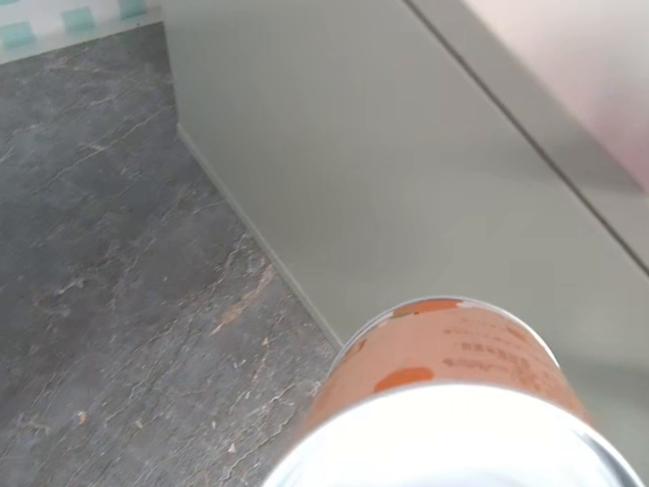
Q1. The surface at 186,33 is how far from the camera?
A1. 0.423 meters

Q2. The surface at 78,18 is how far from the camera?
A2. 0.636 meters

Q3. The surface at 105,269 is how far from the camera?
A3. 0.485 meters

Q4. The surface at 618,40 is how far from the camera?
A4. 0.184 meters

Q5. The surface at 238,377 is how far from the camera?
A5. 0.451 meters

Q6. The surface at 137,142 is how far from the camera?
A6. 0.555 meters

